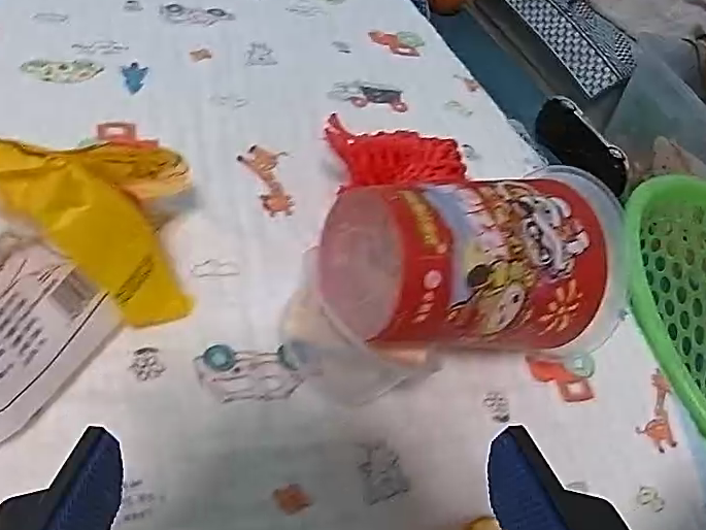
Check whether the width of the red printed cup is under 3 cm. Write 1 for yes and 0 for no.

0

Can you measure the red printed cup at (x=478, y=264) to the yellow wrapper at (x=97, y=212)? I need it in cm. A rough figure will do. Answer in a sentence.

Going straight from the red printed cup to the yellow wrapper covers 13 cm.

